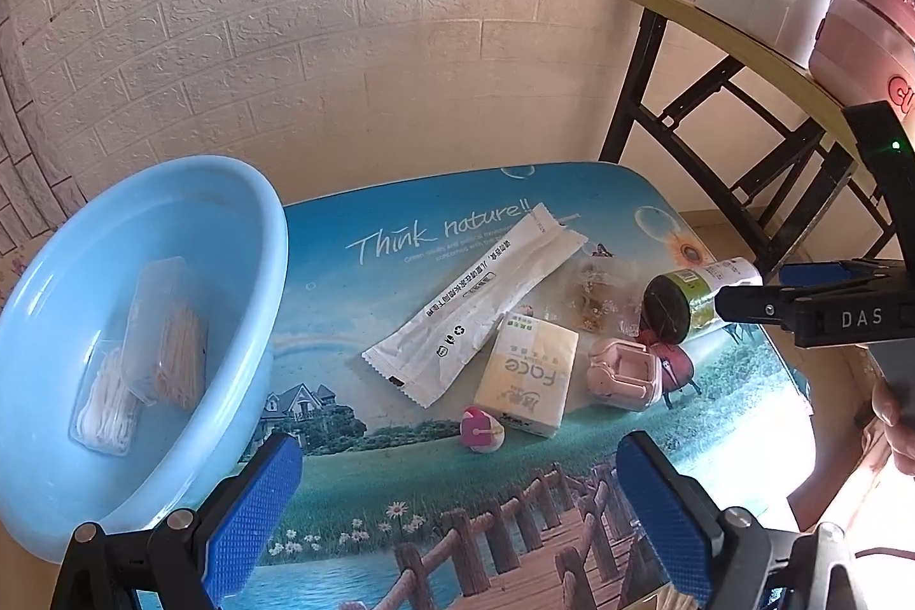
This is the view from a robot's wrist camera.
Operator: Based on the image, is the yellow tissue pack less than 0.9 inches across?
a. No b. Yes
Robot: a
Operator: How should the long white packet at pixel (422, 359) be displaced, using the camera's left/right, up/down and forward/back directions, so that it sits where the yellow tissue pack at pixel (524, 385) is?
a. 2.2 inches left / 0.5 inches down / 0.7 inches back b. 2.2 inches right / 0.5 inches down / 0.7 inches back
Robot: b
